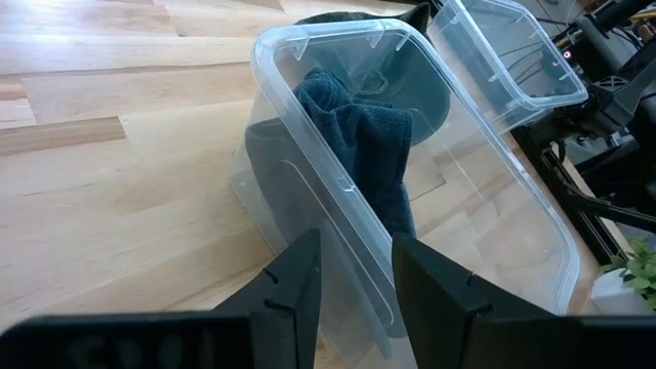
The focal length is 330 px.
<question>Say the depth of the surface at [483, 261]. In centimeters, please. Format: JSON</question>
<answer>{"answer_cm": 43.9}</answer>
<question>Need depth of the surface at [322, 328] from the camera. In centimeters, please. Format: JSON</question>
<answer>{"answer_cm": 29.5}</answer>
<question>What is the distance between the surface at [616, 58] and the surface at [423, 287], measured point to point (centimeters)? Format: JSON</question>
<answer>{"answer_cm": 104.1}</answer>
